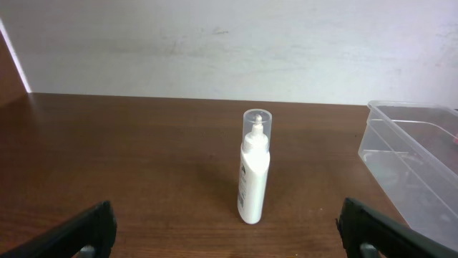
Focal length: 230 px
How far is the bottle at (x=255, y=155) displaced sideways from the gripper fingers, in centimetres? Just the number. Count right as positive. +2.7
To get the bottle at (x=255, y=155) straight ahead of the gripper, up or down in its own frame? down
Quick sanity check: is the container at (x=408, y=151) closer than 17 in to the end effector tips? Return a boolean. True
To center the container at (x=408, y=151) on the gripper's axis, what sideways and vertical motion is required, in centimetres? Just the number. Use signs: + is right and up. [+22.5, -8.0]
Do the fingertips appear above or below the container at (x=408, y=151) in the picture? Below
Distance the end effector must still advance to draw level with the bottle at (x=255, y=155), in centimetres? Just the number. 13.8
